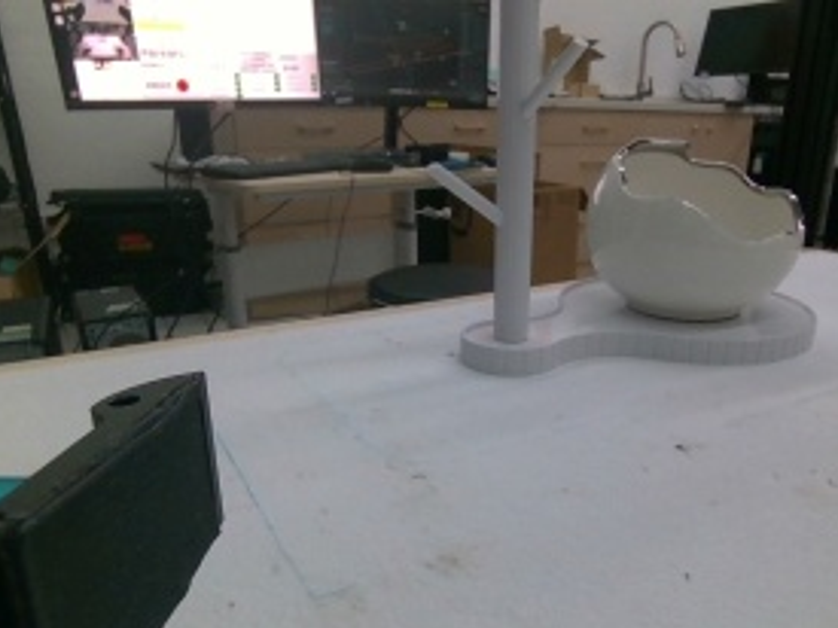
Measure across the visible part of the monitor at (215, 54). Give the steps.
True span: about 57.9 cm
Edges: (56, 54), (315, 54)
Span in pixels = 315 - 56 = 259 px
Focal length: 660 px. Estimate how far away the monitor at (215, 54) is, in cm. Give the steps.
Distance from the camera = focal length * true span / span in pixels = 660 * 57.9 / 259 = 147.5 cm
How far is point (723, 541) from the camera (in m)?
0.227
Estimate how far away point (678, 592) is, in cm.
20.1
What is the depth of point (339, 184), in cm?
144.9
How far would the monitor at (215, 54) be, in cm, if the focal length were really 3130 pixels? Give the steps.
Distance from the camera = focal length * true span / span in pixels = 3130 * 57.9 / 259 = 699.7 cm
